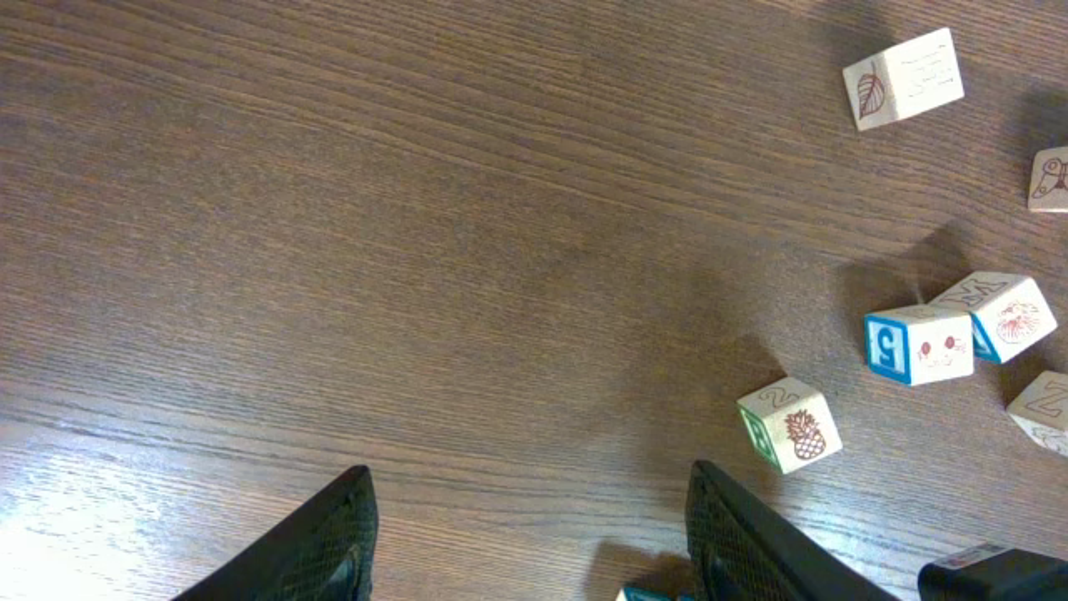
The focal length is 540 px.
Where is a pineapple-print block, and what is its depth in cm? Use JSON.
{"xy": [785, 409], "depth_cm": 24.6}
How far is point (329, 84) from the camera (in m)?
0.246
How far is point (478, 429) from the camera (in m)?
0.269
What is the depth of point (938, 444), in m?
0.287
